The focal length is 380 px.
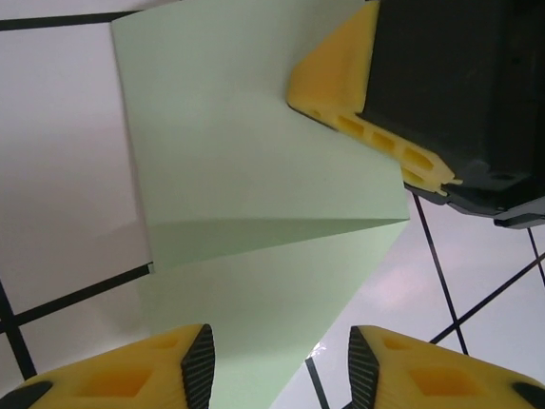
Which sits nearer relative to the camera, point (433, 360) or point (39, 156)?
point (433, 360)

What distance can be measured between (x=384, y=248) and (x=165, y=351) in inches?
3.18

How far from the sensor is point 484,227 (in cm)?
24.6

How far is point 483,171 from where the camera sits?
0.319 ft

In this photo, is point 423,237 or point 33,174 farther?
point 423,237

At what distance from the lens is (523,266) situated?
0.858ft

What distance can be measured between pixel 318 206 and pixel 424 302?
0.405 ft

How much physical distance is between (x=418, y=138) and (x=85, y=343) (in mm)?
131

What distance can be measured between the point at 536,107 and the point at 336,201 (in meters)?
0.062

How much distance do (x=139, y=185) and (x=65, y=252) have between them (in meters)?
0.036

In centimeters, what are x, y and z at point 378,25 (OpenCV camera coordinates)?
(3.0, -5.1, 10.6)

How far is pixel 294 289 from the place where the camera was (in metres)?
0.132

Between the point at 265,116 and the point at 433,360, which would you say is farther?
the point at 265,116

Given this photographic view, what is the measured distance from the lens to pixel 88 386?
0.064 metres

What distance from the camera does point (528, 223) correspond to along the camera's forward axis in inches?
5.49

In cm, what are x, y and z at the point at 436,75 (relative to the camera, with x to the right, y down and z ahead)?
(4.3, -3.4, 9.7)

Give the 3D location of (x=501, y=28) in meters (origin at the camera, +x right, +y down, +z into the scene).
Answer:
(0.056, -0.043, 0.091)

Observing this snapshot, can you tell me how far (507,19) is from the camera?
9.4 cm

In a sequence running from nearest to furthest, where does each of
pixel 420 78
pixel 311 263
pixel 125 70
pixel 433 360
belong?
pixel 433 360 → pixel 420 78 → pixel 311 263 → pixel 125 70

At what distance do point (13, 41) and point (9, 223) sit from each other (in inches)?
2.57

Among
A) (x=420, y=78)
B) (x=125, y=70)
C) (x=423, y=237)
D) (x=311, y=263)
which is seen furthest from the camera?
(x=423, y=237)

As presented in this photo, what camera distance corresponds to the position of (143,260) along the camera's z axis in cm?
14.7

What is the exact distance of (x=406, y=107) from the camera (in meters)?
0.100
